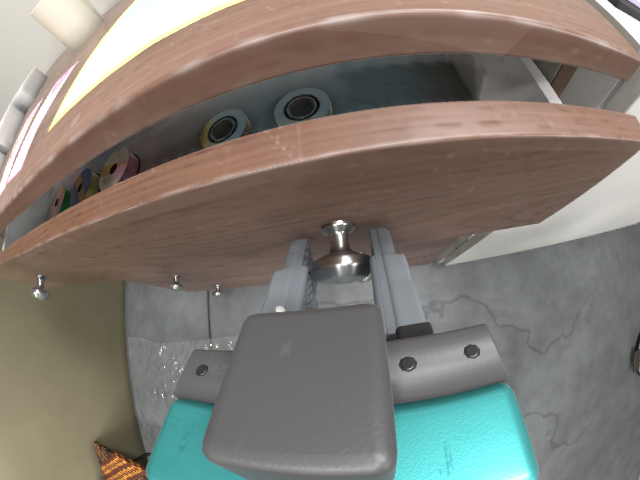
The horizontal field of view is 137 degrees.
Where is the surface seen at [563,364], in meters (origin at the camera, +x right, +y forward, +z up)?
(0.827, 0.564, -0.423)

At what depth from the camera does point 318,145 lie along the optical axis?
84 mm

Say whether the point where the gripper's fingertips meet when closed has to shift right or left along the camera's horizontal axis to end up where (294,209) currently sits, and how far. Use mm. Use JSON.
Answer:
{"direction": "left", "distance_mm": 25}

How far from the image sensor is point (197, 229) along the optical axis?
13.3cm

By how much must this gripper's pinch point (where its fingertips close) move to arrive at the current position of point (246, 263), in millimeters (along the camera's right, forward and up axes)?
(-77, 66, -12)

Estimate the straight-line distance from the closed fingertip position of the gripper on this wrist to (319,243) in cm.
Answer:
2.9

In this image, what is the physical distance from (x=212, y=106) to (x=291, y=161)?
246 mm

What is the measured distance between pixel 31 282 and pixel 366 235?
54.6 centimetres

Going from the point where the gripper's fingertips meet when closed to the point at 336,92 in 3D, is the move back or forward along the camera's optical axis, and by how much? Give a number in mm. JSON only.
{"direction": "forward", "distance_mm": 73}

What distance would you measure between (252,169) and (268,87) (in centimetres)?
21.7

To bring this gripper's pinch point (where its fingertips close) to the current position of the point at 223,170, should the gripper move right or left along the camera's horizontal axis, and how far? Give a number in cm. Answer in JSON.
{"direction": "left", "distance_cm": 4.8}

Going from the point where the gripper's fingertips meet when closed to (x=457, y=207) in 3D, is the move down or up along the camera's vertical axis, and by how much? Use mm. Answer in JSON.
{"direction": "up", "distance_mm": 27}

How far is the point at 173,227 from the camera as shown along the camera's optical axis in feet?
0.41

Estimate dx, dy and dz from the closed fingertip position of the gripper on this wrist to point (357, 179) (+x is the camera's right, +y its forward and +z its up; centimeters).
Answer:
(0.1, -5.8, 3.1)

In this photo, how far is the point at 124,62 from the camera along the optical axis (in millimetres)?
100

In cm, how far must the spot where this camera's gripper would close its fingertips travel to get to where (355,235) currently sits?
2.1

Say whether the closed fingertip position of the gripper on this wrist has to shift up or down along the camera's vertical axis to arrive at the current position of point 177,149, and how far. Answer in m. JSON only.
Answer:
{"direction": "up", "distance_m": 0.109}

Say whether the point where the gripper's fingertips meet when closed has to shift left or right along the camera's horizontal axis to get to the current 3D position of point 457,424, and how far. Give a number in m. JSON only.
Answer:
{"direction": "right", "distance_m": 0.016}

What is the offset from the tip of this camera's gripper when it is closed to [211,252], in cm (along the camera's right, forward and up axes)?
(-9.1, 2.2, -0.1)

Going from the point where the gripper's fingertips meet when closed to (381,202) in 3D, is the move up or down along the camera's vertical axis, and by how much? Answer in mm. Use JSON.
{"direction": "up", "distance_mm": 26}
